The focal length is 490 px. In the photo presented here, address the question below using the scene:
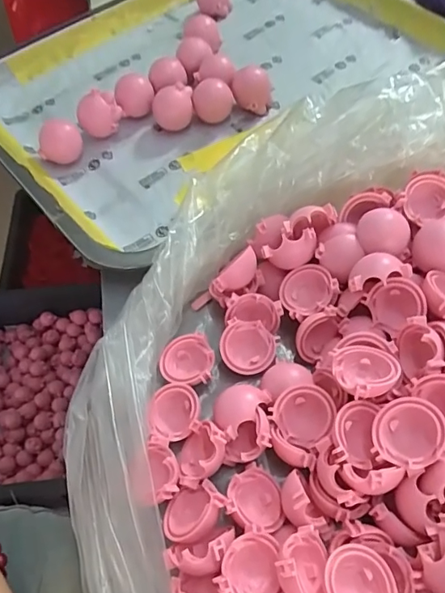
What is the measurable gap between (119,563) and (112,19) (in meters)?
0.424

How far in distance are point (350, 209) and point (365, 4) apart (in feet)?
0.924

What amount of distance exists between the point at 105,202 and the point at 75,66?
5.79 inches

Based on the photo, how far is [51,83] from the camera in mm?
411

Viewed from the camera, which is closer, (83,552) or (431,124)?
(83,552)

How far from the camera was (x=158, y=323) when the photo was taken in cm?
25.5

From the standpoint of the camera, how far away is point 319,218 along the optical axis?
27.1 cm

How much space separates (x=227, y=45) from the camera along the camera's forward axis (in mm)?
436

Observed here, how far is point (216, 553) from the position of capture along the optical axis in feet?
0.622

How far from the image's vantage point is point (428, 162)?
27.6 centimetres

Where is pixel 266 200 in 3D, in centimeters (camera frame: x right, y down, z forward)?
(2.5, -5.3, 28.0)

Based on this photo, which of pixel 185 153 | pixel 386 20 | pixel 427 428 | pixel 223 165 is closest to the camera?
pixel 427 428

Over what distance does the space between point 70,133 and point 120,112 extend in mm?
39

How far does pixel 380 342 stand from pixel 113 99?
0.254 m

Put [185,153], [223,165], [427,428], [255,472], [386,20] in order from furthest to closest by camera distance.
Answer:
[386,20]
[185,153]
[223,165]
[255,472]
[427,428]

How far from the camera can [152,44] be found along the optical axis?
447mm

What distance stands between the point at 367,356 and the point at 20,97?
1.132 feet

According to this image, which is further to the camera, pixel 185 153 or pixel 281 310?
pixel 185 153

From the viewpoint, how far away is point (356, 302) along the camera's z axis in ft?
0.827

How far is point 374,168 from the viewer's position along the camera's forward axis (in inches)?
10.87

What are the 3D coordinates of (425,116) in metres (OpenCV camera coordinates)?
(0.113, -0.100, 0.279)

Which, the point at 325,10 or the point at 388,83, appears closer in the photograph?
the point at 388,83

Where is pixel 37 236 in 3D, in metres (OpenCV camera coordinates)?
(-0.452, -0.142, 1.220)
